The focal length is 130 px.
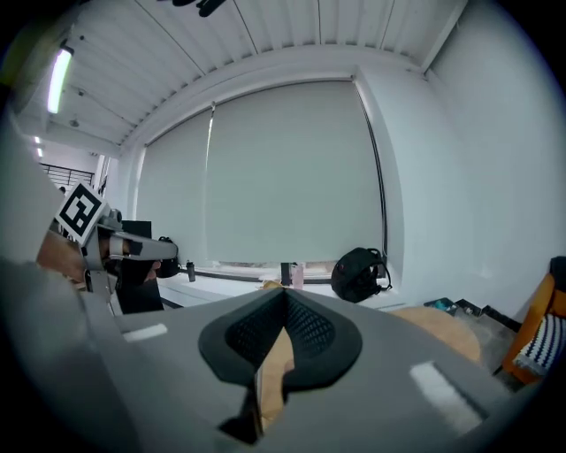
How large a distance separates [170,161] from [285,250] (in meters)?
1.946

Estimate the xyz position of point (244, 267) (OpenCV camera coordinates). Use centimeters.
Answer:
(-44.7, 47.9, 137.9)

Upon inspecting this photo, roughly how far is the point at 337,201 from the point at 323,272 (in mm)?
695

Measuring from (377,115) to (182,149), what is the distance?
7.254ft

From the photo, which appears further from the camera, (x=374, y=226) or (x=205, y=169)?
(x=205, y=169)

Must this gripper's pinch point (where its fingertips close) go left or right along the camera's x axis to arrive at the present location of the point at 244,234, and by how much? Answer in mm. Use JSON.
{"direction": "left", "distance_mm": 372}

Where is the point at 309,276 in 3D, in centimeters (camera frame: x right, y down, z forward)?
(22.5, 50.7, 122.0)

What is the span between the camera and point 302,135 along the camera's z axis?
43.02 inches

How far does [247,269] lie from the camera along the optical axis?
137.4 cm

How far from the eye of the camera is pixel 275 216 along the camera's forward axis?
1149 millimetres

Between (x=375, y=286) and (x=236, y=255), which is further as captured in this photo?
(x=236, y=255)

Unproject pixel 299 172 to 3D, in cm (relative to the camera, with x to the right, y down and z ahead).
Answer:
(11.9, -43.9, 110.8)

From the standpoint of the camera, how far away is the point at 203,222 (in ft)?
4.216

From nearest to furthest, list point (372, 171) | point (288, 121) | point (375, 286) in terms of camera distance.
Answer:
point (375, 286)
point (372, 171)
point (288, 121)

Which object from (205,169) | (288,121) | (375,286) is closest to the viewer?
(375,286)

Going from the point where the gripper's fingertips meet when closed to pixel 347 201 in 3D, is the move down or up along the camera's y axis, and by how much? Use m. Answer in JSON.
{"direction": "up", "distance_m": 0.241}

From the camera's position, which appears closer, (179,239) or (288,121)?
(288,121)

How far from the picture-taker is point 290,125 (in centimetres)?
110.8

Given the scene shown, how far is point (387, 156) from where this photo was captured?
859 mm

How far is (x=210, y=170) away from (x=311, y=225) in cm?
118.8

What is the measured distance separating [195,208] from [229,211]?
474 mm

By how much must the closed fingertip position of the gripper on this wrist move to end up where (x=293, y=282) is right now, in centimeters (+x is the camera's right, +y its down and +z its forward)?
(6.6, 40.7, 88.0)

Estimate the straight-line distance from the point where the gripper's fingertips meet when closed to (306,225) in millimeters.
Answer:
1020

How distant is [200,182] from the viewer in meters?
1.290

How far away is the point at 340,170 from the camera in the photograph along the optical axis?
105.3cm

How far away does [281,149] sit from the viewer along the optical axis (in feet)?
3.699

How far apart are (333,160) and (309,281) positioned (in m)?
1.111
